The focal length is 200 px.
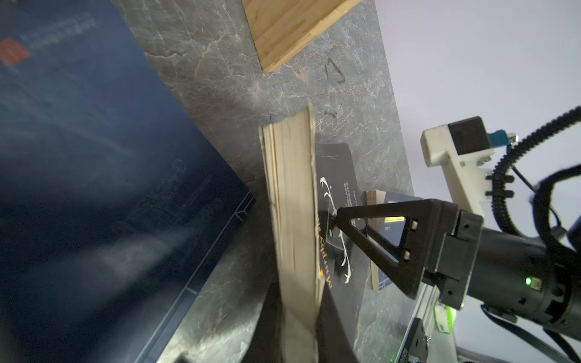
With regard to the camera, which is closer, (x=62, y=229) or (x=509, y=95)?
(x=62, y=229)

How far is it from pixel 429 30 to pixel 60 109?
0.561 meters

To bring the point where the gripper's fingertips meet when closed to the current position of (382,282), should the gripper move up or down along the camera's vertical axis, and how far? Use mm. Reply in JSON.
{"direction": "down", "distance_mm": 86}

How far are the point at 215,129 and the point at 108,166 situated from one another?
76 mm

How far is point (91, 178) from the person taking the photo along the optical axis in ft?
0.273

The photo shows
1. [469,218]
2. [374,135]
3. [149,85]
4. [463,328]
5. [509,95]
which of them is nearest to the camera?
[149,85]

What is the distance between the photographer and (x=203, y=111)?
5.89 inches

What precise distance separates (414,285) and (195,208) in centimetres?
15.1

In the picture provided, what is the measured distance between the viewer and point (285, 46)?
17.1 cm

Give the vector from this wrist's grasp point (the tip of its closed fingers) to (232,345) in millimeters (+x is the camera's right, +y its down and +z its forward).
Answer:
(-42, 59, 50)

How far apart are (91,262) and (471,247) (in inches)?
8.48

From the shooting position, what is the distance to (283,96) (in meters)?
0.208

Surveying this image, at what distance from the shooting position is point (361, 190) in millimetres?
296

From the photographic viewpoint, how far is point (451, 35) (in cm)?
40.2

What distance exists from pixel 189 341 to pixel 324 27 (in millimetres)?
221

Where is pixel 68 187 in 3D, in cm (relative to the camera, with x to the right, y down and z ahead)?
(-8.7, 0.3, 7.8)

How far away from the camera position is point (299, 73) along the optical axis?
0.758 feet

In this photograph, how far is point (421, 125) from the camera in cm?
45.6

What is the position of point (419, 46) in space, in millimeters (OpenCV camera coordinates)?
(264, -261, 429)

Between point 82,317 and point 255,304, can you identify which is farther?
point 255,304

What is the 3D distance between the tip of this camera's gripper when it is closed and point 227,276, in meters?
0.073

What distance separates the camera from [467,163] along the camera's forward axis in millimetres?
183

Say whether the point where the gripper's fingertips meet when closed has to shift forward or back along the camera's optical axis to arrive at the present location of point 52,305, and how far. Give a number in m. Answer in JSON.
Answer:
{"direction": "back", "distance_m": 0.017}

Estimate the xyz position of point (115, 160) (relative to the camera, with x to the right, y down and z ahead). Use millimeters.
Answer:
(-78, -7, 89)

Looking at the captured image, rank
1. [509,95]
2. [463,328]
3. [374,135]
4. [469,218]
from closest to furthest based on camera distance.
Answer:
[469,218] < [374,135] < [509,95] < [463,328]

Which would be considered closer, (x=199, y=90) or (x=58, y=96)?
(x=58, y=96)
